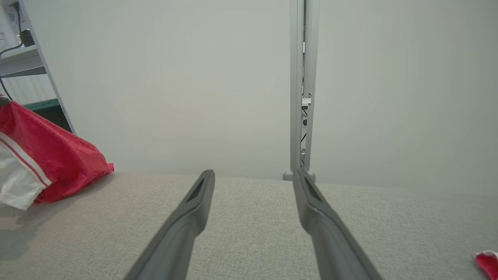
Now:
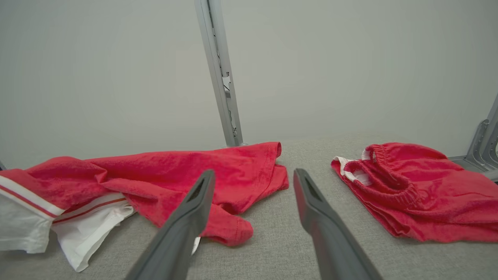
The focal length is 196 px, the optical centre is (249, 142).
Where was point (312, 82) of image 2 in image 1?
[413, 118]
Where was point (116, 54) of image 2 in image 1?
[198, 60]
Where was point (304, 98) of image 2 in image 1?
[397, 135]
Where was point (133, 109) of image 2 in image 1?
[202, 116]
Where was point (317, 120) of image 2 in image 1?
[408, 163]
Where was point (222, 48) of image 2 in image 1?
[309, 65]
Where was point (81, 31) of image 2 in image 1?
[170, 35]
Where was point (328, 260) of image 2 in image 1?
on the gripper
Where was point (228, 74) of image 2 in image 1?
[309, 95]
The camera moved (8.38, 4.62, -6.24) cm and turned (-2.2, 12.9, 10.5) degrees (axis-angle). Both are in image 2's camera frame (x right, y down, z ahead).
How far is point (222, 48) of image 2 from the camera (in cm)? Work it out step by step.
Match in image 1: (309, 65)
Lens distortion: small
With the camera's turn undone = (309, 65) rotated by (2.2, -12.9, -10.5) degrees = (249, 53)
Shift in x = 249 − 222 = 27 px
Pixels from centre = 249 − 249 = 0 px
Depth = (focal length × move right − pixels from centre × move ahead) / shift = (196 × 8.38 − 0 × (-6.24)) / 27 = (1642.48 − 0) / 27 = 1642.48 / 27 = 60.8 cm
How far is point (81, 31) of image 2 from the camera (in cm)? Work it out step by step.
Match in image 1: (170, 35)
Lens distortion: too large to triangulate
Depth by eye ≈ 57.2 cm
